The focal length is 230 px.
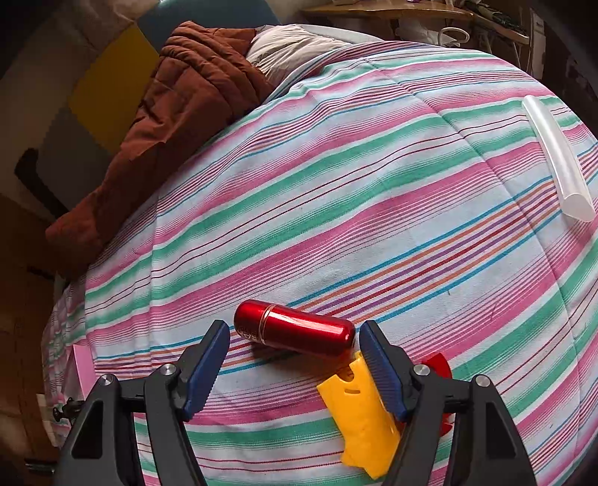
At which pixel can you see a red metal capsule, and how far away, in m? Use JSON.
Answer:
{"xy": [295, 332], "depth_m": 0.117}

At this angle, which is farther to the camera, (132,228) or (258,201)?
(132,228)

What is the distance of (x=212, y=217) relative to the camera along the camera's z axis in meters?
0.197

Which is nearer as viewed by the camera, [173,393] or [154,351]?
[173,393]

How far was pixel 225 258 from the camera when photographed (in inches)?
7.02

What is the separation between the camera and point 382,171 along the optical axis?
6.05 inches

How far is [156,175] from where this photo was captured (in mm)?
245

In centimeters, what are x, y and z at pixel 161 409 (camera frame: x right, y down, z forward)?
(-4.0, 4.5, 5.0)

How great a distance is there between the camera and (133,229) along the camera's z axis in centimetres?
25.2

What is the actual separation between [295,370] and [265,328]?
35 millimetres

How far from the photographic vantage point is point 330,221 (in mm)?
157

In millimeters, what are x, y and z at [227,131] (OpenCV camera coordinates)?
(-83, -164, 248)

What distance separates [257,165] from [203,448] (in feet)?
0.822

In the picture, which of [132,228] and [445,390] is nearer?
[445,390]

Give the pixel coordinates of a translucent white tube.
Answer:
(557, 156)

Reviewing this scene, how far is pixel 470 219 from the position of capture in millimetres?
119

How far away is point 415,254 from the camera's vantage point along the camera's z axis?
128 millimetres

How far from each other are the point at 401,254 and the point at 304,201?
0.265 ft

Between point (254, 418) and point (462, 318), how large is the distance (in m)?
0.145
